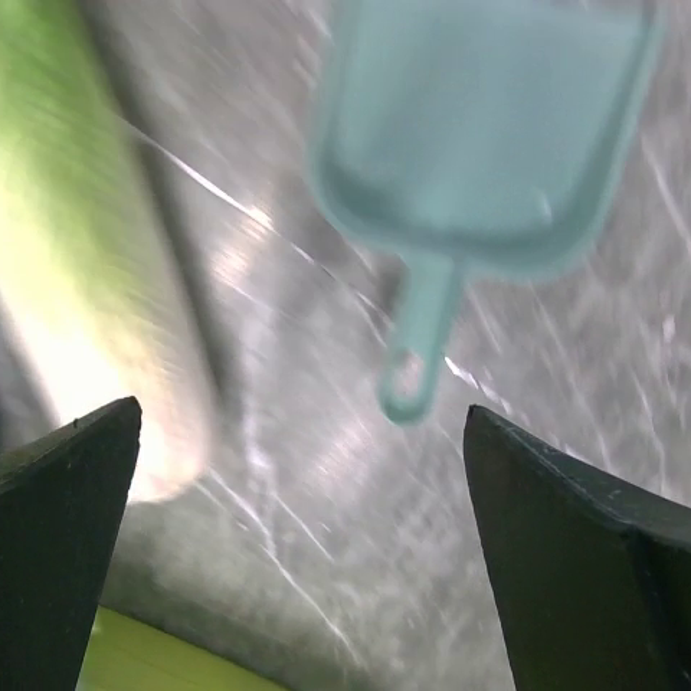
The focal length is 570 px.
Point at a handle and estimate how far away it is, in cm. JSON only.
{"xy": [426, 310], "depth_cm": 29.7}
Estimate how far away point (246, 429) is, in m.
0.322
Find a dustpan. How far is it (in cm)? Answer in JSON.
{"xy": [474, 123], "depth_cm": 26.8}
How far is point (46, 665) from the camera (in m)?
0.101
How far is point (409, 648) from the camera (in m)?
0.366
